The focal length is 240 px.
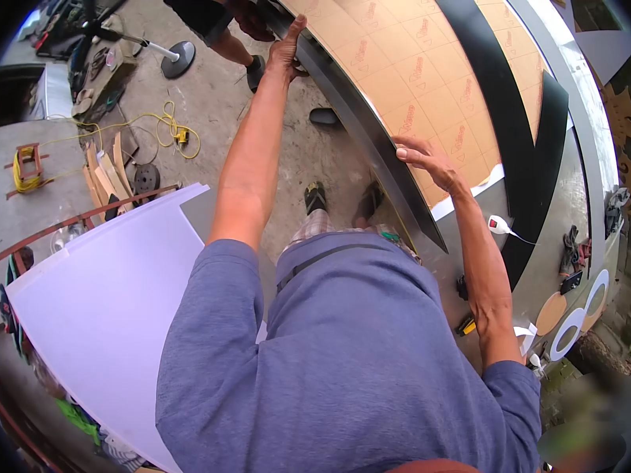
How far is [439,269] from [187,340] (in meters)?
0.615

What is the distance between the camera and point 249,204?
274mm

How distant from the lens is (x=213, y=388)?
13.8 cm

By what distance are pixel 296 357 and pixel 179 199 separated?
3.583ft

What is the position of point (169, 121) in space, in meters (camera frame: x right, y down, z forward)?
(-0.895, -0.703, 1.157)

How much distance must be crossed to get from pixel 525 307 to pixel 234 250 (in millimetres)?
963

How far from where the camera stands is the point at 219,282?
0.663 ft

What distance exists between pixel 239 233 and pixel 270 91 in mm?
245

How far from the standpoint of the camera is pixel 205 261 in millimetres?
220

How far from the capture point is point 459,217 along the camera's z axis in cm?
37.3

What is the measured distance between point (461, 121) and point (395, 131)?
0.600 ft

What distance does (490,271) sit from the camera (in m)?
0.312

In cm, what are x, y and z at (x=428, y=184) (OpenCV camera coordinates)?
(27.0, -12.7, 52.7)

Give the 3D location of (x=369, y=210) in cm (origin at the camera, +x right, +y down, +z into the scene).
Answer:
(28.4, -14.1, 126.3)

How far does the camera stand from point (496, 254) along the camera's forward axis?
314mm

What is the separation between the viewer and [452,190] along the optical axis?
367mm

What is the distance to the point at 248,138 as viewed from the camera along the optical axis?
0.997ft
